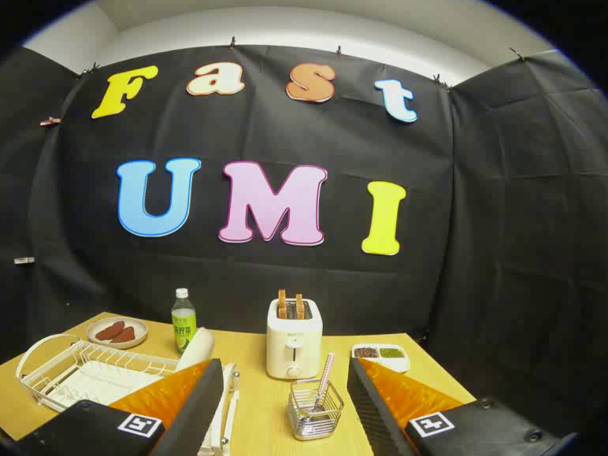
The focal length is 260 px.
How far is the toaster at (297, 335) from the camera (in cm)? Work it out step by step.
Actual size ≈ 11.7 cm
Opposite edges: (266, 334), (322, 337)
Size in pixels = √((322 - 266)² + (337 - 334)²) = 56 px
Depth = focal length × actual size / size in pixels = 260 × 11.7 / 56 = 54.3 cm
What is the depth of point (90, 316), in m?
0.805
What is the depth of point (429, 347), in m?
1.003
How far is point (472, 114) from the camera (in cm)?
80.3
